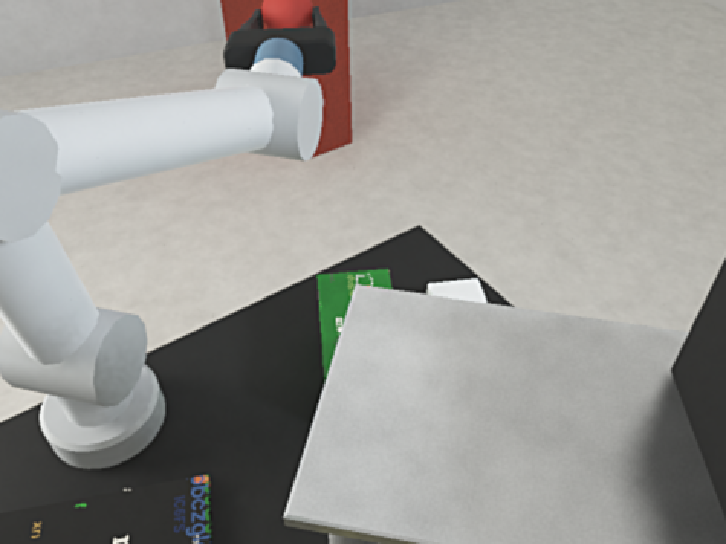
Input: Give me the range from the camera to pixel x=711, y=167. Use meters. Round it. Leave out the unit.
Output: 2.36
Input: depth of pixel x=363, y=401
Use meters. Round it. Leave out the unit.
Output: 0.27
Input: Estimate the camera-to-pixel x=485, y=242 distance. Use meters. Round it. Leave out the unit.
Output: 2.09
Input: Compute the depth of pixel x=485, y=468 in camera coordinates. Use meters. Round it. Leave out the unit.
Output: 0.25
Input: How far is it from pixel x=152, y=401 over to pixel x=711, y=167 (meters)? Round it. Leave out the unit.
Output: 2.34
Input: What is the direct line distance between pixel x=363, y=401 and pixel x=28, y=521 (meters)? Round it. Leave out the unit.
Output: 0.40
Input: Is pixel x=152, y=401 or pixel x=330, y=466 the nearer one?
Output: pixel x=330, y=466
